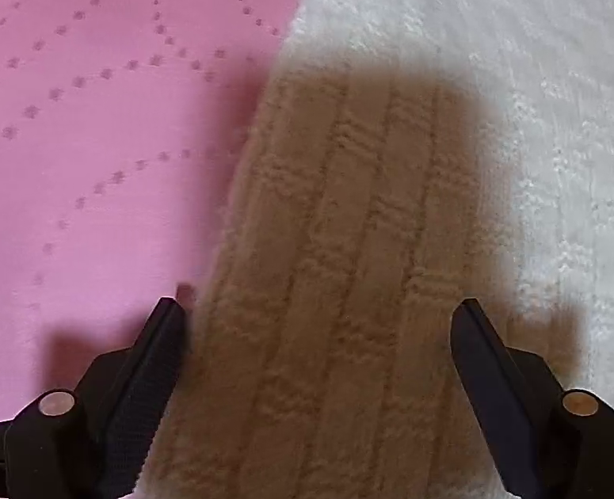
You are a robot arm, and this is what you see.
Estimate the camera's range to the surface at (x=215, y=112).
Approximately 14.5 centimeters

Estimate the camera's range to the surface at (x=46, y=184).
Approximately 12.6 centimeters

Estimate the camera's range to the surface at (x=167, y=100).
Approximately 14.2 centimeters

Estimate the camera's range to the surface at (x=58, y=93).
Approximately 13.6 centimeters

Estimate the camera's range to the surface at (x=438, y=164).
Approximately 14.5 centimeters

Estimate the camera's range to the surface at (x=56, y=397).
Approximately 7.7 centimeters

